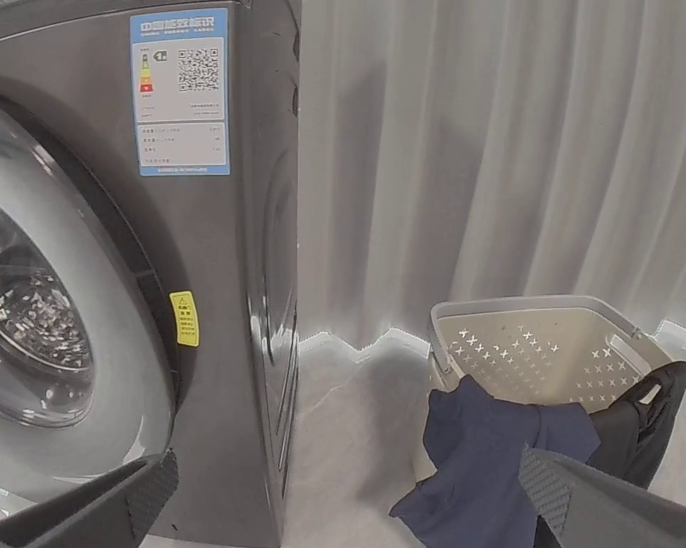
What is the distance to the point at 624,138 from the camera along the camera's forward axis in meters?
0.755

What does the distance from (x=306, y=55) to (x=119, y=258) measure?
0.636 meters

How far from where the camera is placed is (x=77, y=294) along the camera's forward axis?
25.8 centimetres

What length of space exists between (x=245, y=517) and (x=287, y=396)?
204 mm

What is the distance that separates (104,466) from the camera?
1.151 ft

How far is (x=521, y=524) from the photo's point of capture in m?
0.395

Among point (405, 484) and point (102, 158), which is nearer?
point (102, 158)

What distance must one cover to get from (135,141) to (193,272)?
0.356ft

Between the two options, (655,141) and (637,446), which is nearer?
(637,446)

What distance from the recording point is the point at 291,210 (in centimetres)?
53.8

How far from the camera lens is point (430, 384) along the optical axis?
547 mm

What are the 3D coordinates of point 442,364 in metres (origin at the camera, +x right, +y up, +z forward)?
(0.136, -0.124, 0.488)

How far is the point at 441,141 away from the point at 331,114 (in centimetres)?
26.2

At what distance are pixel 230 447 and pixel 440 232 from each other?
703 mm

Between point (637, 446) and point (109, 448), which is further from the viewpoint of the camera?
point (637, 446)

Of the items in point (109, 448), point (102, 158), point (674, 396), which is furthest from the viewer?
point (674, 396)

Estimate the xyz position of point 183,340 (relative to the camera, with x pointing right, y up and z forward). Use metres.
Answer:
(-0.141, -0.059, 0.309)

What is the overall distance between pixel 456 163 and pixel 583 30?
42.5 centimetres

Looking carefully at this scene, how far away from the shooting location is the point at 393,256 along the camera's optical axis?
94.6cm

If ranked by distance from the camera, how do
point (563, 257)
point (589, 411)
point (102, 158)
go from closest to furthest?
point (102, 158), point (589, 411), point (563, 257)

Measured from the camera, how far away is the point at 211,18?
0.197 m

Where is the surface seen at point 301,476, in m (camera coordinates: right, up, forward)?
(-0.081, -0.398, 0.671)

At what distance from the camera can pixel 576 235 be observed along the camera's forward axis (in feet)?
2.986
